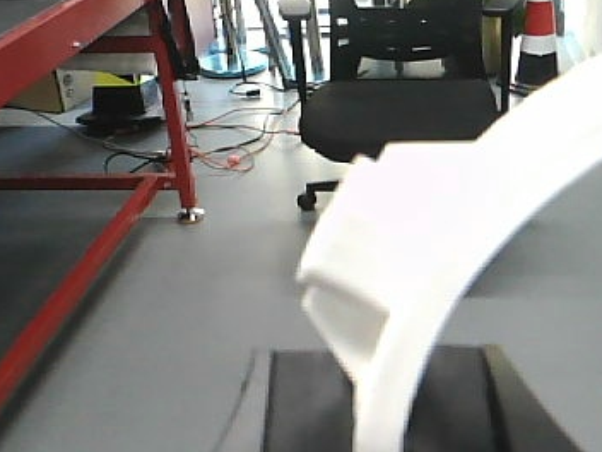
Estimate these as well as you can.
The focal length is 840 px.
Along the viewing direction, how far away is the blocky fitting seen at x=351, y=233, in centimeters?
Approximately 9.3 cm
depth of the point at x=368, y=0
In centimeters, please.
Approximately 230.6 cm
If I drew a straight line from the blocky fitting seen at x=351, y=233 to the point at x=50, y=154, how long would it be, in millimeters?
Approximately 3067 mm
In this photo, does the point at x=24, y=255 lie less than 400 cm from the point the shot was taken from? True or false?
True
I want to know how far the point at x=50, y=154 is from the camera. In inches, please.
Approximately 119.0 in
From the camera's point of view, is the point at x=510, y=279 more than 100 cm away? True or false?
True
